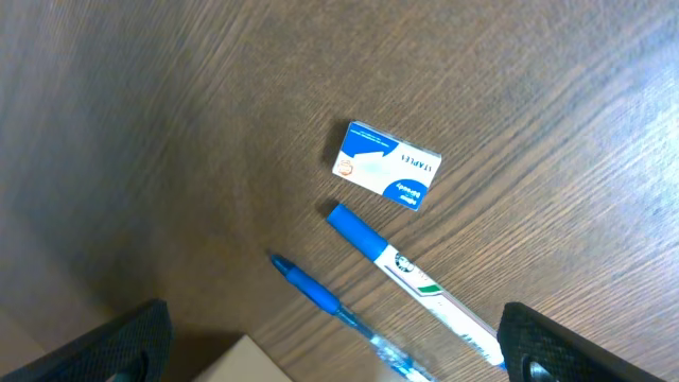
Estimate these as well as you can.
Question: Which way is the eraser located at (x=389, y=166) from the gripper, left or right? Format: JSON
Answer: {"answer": "right"}

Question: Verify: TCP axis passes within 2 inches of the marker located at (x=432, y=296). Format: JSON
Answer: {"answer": false}

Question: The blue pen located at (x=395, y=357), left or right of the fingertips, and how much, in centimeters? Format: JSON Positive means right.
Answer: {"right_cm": 3.8}

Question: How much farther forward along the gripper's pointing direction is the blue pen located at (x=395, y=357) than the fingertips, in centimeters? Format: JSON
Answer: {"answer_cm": 8.8}

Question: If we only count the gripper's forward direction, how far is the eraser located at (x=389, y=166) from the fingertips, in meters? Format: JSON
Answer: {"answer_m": 0.101}

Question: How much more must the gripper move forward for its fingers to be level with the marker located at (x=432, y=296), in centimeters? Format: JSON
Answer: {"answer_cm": 8.4}

